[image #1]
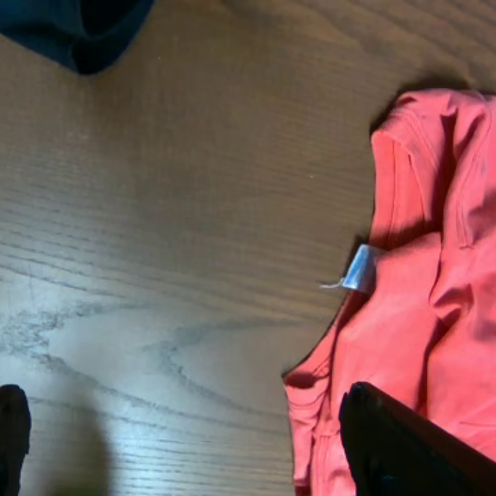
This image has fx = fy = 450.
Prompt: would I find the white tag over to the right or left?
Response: right

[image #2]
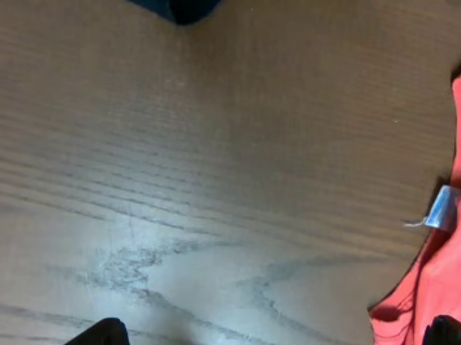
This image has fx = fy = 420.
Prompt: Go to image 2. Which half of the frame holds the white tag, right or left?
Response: right

